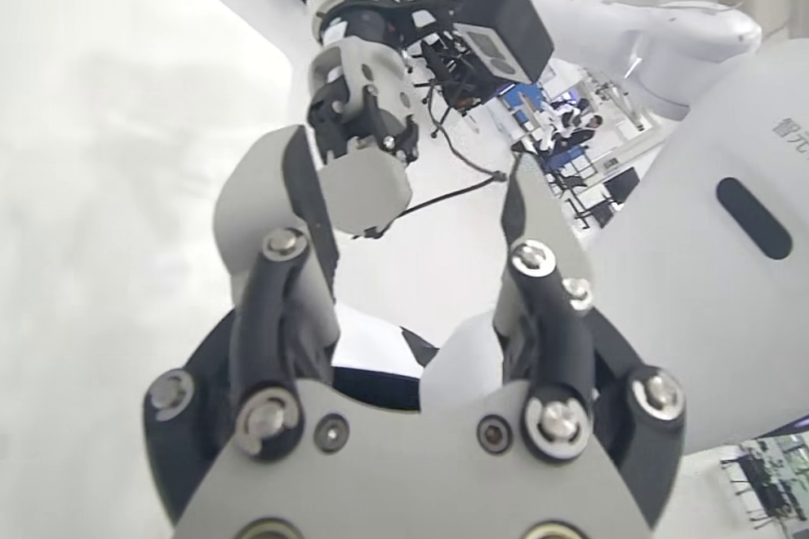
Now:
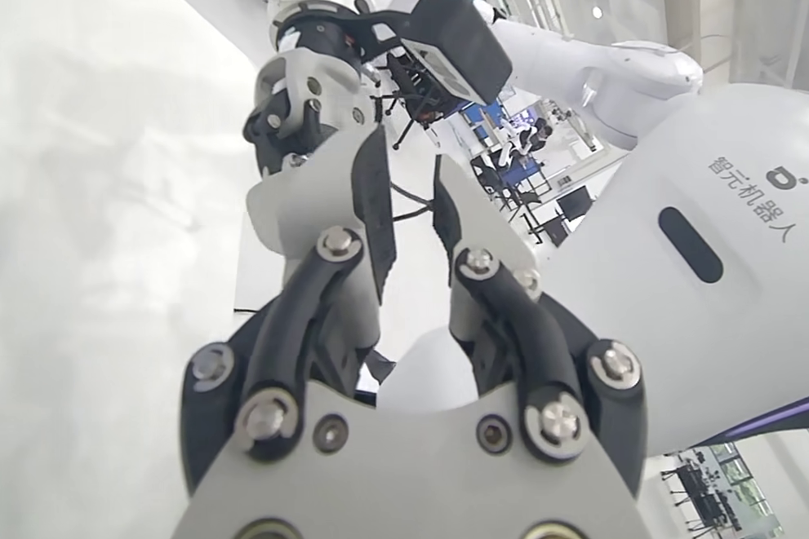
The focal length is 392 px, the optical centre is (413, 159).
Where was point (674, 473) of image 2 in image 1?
[735, 462]
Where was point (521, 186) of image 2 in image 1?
[564, 170]
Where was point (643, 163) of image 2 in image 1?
[696, 132]
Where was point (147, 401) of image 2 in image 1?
hidden
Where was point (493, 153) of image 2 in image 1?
[534, 138]
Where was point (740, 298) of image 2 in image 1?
out of view
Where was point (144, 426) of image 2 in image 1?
hidden
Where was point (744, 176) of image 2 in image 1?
out of view
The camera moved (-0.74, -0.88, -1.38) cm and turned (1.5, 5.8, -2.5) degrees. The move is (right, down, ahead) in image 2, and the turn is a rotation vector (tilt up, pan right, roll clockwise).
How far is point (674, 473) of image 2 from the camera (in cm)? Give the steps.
In image 1: (735, 462)
Lens distortion: too large to triangulate
Estimated depth: about 409.0 cm
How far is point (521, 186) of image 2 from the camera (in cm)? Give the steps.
In image 1: (564, 170)
Lens distortion: small
Corrected for the turn = (564, 170) rotated by (-1.5, -5.8, 2.5) degrees = (519, 185)
Parallax in x = 519 - 521 = -2 px, too small to triangulate
Estimated depth: about 531.7 cm
